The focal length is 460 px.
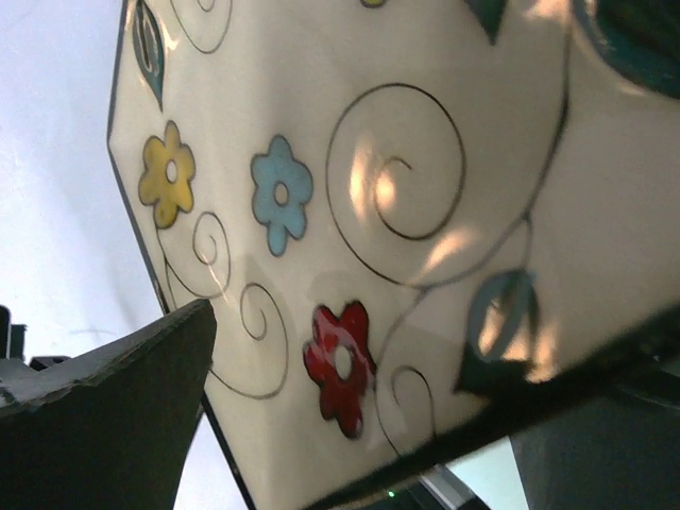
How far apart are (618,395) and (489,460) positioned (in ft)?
0.481

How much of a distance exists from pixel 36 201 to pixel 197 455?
0.355 meters

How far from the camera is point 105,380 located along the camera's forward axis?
3.37 inches

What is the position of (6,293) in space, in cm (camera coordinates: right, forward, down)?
(-35.3, 48.8, 4.1)

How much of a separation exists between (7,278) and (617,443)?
1.881ft

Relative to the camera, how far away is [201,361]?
137mm

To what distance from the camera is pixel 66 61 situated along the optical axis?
484 millimetres

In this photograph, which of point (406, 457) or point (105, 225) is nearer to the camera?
point (406, 457)

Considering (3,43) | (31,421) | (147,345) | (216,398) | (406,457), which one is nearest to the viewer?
(31,421)

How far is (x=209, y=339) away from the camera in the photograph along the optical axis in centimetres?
14.7

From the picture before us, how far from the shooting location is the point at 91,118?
0.498 meters

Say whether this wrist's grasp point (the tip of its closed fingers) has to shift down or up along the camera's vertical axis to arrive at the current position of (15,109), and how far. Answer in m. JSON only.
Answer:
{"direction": "up", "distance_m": 0.168}

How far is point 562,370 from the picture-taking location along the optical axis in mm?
93

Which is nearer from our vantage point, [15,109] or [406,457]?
[406,457]

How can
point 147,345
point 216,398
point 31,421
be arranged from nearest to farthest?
point 31,421 < point 147,345 < point 216,398

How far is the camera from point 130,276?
1.736 feet

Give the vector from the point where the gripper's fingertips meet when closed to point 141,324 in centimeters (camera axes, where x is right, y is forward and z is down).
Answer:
(-23.5, 39.1, 6.4)

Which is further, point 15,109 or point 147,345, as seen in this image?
point 15,109

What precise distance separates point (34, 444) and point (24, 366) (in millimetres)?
186

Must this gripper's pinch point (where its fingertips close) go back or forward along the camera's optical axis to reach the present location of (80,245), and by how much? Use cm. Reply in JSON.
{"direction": "forward", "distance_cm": 35.9}

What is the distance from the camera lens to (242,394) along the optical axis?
0.180m

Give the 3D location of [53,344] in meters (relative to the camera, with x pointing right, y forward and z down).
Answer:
(-0.317, 0.509, 0.099)

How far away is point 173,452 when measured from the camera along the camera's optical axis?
0.381 feet

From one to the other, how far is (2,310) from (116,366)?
0.227m

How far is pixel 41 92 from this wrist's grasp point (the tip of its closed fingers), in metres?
0.493

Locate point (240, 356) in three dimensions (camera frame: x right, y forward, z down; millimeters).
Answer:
(-39, 179, 39)

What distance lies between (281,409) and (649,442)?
12.2cm
